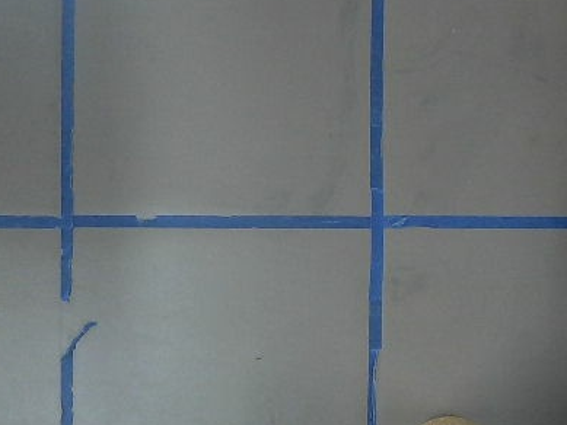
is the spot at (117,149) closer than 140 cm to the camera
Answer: yes
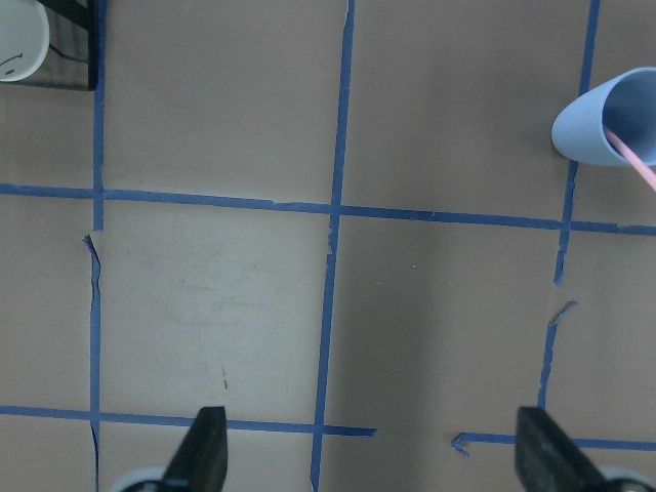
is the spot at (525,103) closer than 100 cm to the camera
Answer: yes
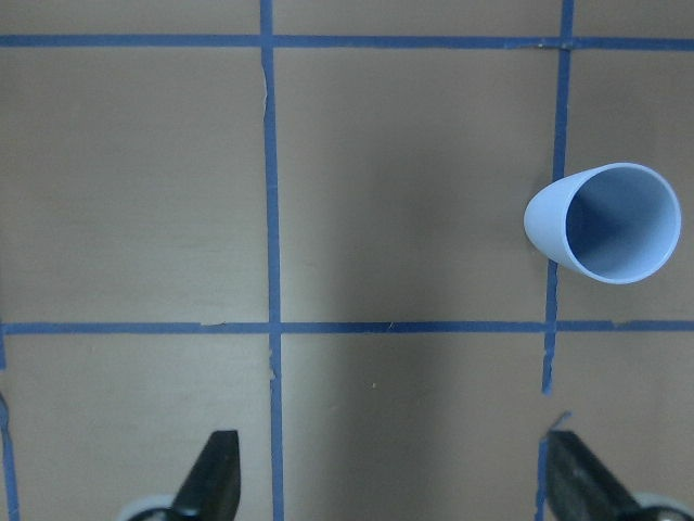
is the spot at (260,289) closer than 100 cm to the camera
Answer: yes
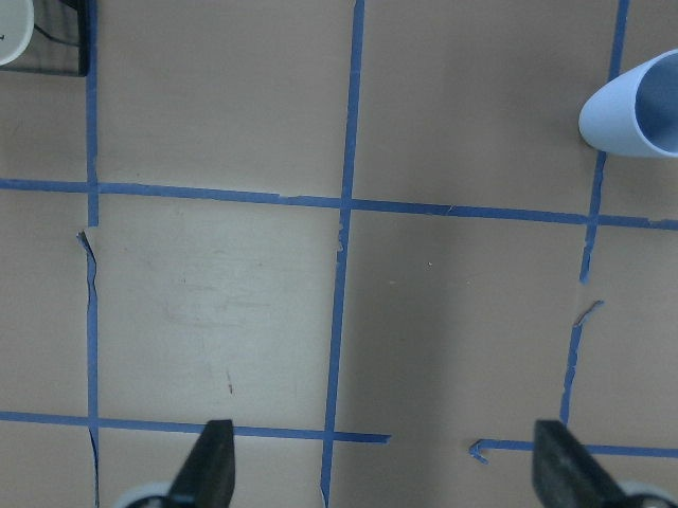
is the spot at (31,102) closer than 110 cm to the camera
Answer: yes
